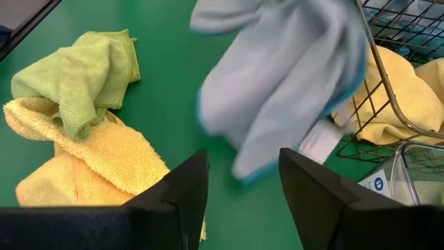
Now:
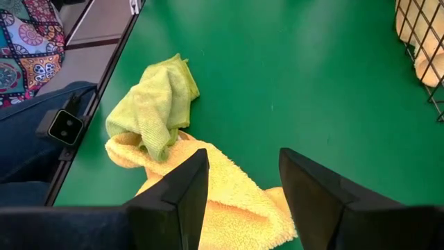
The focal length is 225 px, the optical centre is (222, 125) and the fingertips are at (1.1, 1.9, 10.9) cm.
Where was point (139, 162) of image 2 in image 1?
[48, 135]
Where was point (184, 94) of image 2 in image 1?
[123, 74]
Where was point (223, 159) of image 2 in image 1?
[149, 151]
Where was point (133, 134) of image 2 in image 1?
[49, 101]
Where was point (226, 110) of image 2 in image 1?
[165, 103]
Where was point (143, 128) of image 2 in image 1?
[64, 98]
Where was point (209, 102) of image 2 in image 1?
[149, 89]
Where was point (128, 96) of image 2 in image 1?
[53, 56]
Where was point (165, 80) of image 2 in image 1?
[105, 52]
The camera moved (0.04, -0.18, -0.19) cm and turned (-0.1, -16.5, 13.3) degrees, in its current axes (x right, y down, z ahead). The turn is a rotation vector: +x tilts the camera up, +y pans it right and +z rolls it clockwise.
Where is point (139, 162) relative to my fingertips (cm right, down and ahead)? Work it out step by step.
Same point in image 1: (48, 135)
Lens distortion: small
With the camera's turn undone = (48, 135) rotated by (0.1, 16.5, -13.3) degrees = (140, 160)
Parallax in y = 160 - 162 = -2 px, too small to triangulate
Depth ≈ 25.3 cm
Right of the camera = (x - centre x) * depth / focal length = (139 - 222) * 25.3 / 225 = -9.3 cm
Down from the camera = (y - centre y) * depth / focal length = (162 - 125) * 25.3 / 225 = 4.2 cm
Offset = (right, down, depth) - fingertips = (-9.3, 4.2, 25.3) - (1.1, 1.9, 10.9) = (-10.4, 2.3, 14.4) cm
Between the fingers? no
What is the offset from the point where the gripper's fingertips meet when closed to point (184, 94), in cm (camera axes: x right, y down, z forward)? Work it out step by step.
Same point in image 1: (123, 74)
Lens distortion: small
With the camera's turn undone = (123, 74) rotated by (0.1, 16.5, -13.3) degrees = (185, 93)
Parallax in x = 185 - 184 = 1 px, too small to triangulate
Depth ≈ 33.9 cm
Right of the camera = (x - centre x) * depth / focal length = (184 - 222) * 33.9 / 225 = -5.7 cm
Down from the camera = (y - centre y) * depth / focal length = (94 - 125) * 33.9 / 225 = -4.7 cm
Offset = (right, down, depth) - fingertips = (-5.7, -4.7, 33.9) - (1.1, 1.9, 10.9) = (-6.8, -6.6, 23.0) cm
Between the fingers? no
